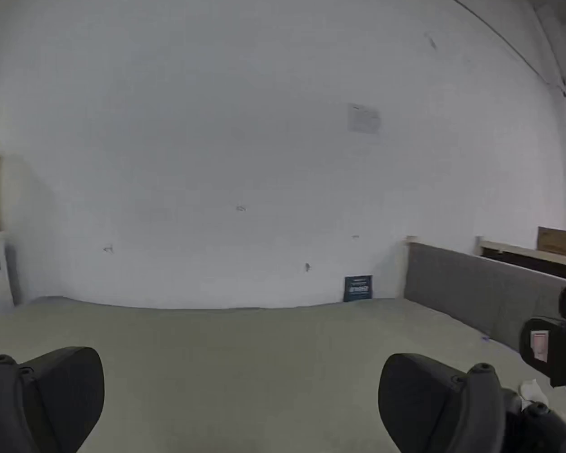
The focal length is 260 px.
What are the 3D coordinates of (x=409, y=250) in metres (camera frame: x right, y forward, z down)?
(0.715, 1.340, 0.128)

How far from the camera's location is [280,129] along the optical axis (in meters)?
1.186

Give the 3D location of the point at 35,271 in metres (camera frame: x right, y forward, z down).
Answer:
(-1.277, 0.888, 0.232)

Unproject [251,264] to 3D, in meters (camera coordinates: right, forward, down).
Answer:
(-0.149, 1.195, 0.182)

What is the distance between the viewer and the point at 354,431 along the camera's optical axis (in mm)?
439

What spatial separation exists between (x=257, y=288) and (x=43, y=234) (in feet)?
3.776

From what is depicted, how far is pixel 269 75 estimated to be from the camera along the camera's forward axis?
114.8 cm

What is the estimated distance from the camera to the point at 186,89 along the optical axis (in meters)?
1.047

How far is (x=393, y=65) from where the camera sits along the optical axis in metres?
1.349

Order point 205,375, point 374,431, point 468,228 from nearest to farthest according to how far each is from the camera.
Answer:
point 374,431, point 205,375, point 468,228

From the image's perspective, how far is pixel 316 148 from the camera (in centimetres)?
124.2

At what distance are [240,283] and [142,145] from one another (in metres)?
0.805

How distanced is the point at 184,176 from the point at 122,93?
1.768ft

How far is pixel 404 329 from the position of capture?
36.85 inches

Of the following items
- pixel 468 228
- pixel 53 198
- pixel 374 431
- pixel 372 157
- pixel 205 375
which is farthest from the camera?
pixel 468 228

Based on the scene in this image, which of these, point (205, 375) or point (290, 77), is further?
point (290, 77)

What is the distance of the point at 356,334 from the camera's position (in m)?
0.916

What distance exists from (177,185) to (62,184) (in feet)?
2.001

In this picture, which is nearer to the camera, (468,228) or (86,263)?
(86,263)

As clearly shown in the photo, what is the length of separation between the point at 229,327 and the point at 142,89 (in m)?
1.156

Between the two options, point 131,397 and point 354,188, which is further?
point 354,188

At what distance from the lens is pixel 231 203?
1.152 metres

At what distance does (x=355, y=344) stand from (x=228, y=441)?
1.905 feet
